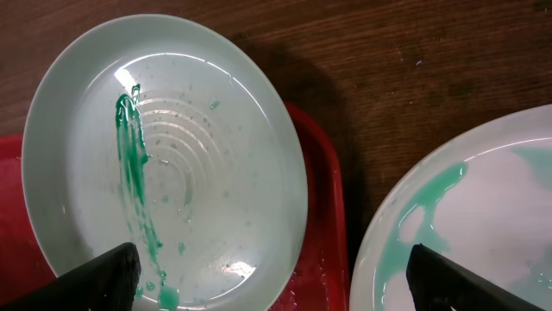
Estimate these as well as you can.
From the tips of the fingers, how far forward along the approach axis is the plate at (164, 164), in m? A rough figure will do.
0.08 metres.

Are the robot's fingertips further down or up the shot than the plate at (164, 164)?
Down.

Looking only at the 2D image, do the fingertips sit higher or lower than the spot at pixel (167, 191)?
Lower.

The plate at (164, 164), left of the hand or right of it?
Left.

